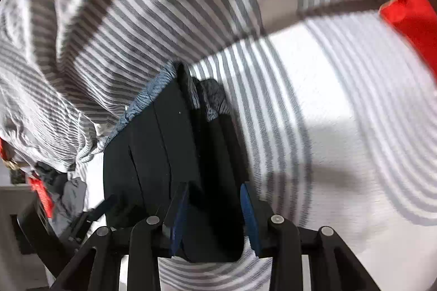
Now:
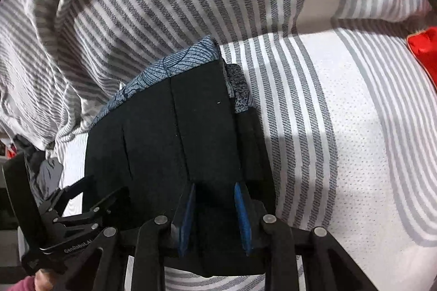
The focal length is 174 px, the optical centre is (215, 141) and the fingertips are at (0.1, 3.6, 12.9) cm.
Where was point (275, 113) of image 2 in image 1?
[251, 114]
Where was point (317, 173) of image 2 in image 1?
[292, 164]
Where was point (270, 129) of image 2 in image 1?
[248, 129]
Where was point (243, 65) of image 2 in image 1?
[222, 75]
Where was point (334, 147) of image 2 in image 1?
[307, 136]
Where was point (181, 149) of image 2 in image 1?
[167, 158]
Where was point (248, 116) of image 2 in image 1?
[219, 122]
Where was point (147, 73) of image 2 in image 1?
[139, 99]
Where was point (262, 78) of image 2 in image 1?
[238, 84]
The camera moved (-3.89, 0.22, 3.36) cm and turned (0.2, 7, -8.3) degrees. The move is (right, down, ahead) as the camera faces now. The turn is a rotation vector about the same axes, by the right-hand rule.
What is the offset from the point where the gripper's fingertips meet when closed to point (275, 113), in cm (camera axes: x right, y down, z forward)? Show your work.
In image 1: (251, 114)
Lens distortion: small
Without the rotation = (251, 114) rotated by (-0.2, -7, 8.3) degrees = (233, 119)
Shift in x = 233 - 275 = -42 px
Pixels from centre = 233 - 215 = 18 px
Depth = (focal length * move right - pixels from centre * move ahead) / shift = (174 * (-3.89) - 18 * 3.36) / (-42) = (-676.86 - 60.48) / (-42) = -737.34 / (-42) = 17.6 cm
Right of the camera ≈ 6.4 cm
Down from the camera ≈ -3.0 cm
Offset = (right, down, depth) - fingertips = (6.4, -3.0, 17.6) - (0.1, 3.6, 12.9) = (6.3, -6.6, 4.7) cm
Would the fingertips close on that exact spot? no
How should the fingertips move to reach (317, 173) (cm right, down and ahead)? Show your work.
In image 1: (292, 164)
Lens distortion: too large to triangulate
Estimated depth ≈ 13.8 cm
Right of the camera ≈ 9.3 cm
Down from the camera ≈ 2.9 cm
Offset = (right, down, depth) - fingertips = (9.3, 2.9, 13.8) - (0.1, 3.6, 12.9) = (9.2, -0.7, 0.9) cm
Would the fingertips close on that exact spot? no
